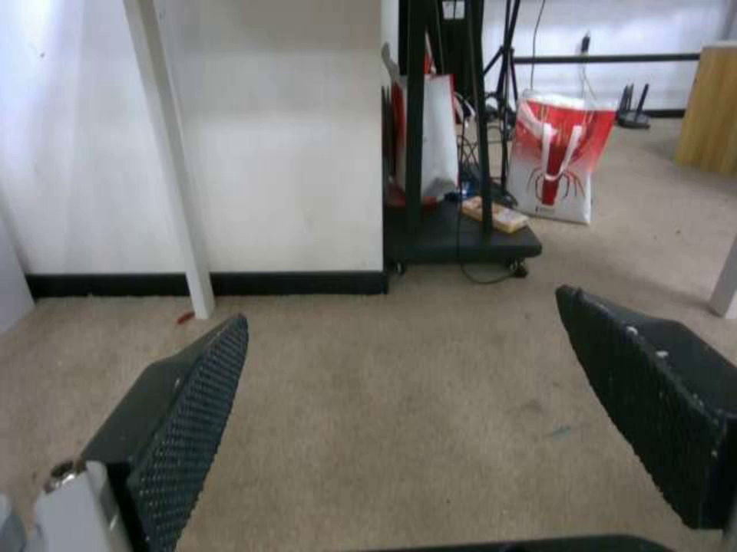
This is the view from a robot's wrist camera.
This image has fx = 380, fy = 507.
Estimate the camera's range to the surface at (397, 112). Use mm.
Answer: 1038 mm
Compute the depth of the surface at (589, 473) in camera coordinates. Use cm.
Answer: 54.6 cm
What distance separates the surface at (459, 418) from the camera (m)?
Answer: 0.631 m
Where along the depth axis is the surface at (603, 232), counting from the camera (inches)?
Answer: 46.9 in
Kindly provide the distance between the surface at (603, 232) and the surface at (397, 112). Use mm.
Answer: 722 mm
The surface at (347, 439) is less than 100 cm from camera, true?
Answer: yes
